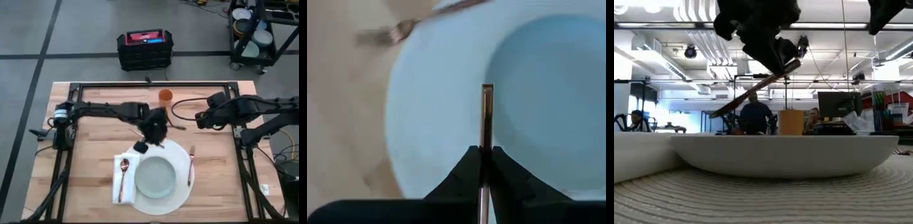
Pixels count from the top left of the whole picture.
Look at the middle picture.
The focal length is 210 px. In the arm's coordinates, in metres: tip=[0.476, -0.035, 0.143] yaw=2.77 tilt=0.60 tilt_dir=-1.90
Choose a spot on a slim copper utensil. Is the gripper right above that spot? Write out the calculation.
Slim copper utensil: at (486, 123)
Going straight down, the gripper lands at: (477, 164)
Error right in the picture ≈ 0.001 m
Error up in the picture ≈ 0.014 m
Picture right, in the arm's axes = (cos(yaw), sin(yaw)) = (cos(2.77), sin(2.77)) = (-0.932, 0.363)
Picture up, in the arm's axes = (-sin(yaw), cos(yaw)) = (-0.363, -0.932)
Move = error right · picture right + error up · picture up = 0.001 · (-0.932, 0.363) + 0.014 · (-0.363, -0.932) = (-0.006, -0.013) m
Goal = tip + move = (0.476, -0.035) + (-0.006, -0.013) = (0.470, -0.048) m
Distance to move = √((-0.006)² + (-0.013)²) = 0.014 m
Lined up (within 0.02 m)? 0.014 < 0.02, so yes
